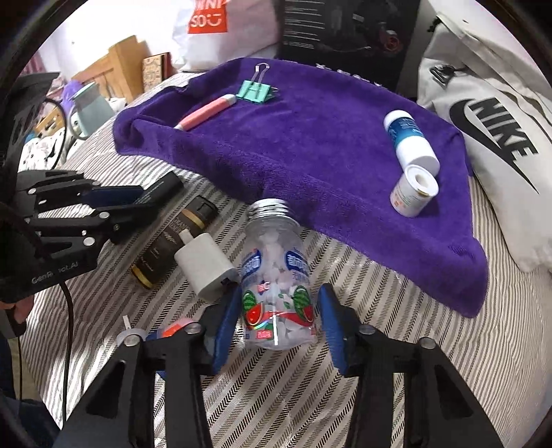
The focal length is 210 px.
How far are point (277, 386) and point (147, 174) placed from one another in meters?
0.210

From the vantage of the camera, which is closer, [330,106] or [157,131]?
[157,131]

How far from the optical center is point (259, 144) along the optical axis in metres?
0.180

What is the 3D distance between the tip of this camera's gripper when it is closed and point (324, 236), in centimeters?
4.7

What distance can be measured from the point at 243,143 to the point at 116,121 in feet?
0.525

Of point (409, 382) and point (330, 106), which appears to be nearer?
point (409, 382)

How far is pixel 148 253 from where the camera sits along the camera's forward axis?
125mm

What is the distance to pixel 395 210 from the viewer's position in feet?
0.490

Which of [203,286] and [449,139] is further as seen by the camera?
[449,139]

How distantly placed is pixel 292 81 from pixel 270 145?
145 millimetres

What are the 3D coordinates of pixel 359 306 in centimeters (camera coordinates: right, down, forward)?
(4.9, 4.4, 12.0)

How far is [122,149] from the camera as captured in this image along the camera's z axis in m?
0.185

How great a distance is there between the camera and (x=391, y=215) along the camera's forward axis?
10.6 centimetres

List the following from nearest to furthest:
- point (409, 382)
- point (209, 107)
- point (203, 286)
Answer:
1. point (409, 382)
2. point (203, 286)
3. point (209, 107)

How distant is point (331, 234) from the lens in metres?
0.138

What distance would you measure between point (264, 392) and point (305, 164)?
16.7cm

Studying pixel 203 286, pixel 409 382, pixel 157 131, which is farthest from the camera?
pixel 157 131

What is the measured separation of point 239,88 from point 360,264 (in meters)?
0.268

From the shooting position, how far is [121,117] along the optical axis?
6.34 inches

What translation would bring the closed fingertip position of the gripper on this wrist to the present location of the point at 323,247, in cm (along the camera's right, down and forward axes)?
(2.7, -2.8, 0.9)

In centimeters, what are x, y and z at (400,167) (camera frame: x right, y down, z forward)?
(11.3, -6.3, 17.1)

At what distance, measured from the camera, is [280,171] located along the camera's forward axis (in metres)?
0.120

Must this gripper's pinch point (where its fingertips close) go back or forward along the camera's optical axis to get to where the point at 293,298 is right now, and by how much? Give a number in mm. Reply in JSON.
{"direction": "back", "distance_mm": 38}

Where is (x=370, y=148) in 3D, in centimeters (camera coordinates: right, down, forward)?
(8.7, -8.4, 18.1)

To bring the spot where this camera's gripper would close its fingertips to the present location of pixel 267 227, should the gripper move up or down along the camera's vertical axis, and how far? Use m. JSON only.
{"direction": "up", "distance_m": 0.040}

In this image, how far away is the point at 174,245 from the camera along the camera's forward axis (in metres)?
0.129

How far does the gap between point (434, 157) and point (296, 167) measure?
0.120 m
